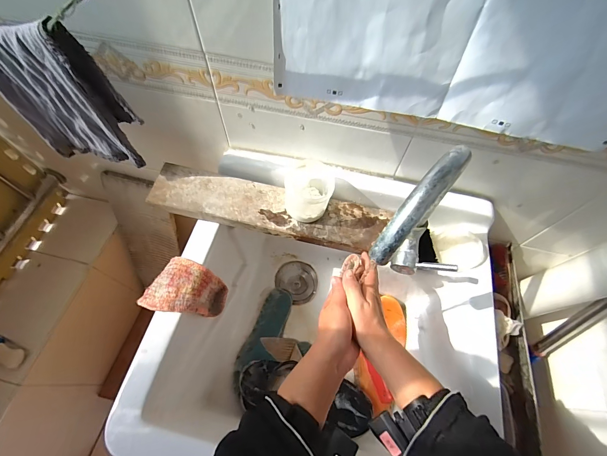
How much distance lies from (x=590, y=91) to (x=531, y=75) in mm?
64

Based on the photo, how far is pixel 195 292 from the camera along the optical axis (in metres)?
0.52

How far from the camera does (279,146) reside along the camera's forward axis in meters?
0.57

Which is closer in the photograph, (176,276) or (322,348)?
(322,348)

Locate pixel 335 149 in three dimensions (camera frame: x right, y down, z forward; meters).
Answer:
(0.060, -0.147, 0.550)

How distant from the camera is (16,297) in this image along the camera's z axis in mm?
821

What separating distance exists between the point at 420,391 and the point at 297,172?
377 mm

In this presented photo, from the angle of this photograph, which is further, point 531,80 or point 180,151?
point 180,151

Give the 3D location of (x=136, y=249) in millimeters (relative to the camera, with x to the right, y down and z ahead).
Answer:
(-567, 74, 995)

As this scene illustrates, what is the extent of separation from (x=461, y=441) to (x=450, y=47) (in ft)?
1.33

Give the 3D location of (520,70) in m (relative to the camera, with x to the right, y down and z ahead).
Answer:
(0.232, -0.168, 0.315)

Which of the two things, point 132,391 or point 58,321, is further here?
point 58,321

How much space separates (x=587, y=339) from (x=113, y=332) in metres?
1.41

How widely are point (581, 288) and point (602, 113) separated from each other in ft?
1.14

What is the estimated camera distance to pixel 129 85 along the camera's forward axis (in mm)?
515

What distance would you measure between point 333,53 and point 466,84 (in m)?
0.16

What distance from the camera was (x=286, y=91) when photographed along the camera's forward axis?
1.267ft

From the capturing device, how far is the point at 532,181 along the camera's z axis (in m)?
0.68

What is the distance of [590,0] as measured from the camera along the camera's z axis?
26.5cm

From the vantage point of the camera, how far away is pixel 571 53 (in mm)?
295

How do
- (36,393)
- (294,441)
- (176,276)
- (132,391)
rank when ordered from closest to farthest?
(294,441)
(132,391)
(176,276)
(36,393)

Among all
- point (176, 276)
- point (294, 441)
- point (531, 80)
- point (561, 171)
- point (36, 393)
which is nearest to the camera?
point (294, 441)

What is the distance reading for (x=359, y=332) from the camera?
37.9 centimetres
